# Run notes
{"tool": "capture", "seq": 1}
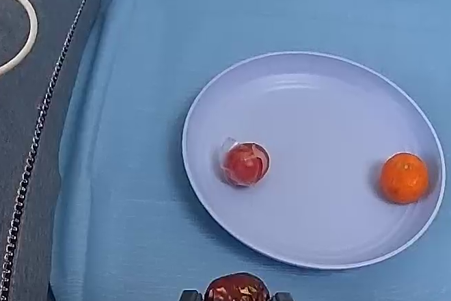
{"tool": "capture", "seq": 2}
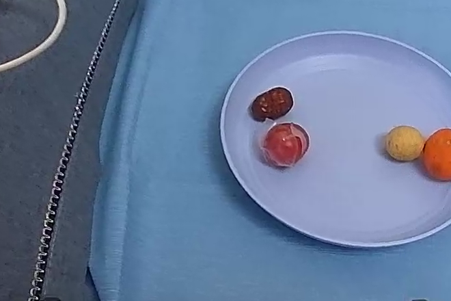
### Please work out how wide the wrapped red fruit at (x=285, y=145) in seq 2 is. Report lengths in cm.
3.1cm

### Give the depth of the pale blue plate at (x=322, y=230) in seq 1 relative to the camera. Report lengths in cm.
35.7cm

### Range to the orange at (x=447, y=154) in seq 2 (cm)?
34.0cm

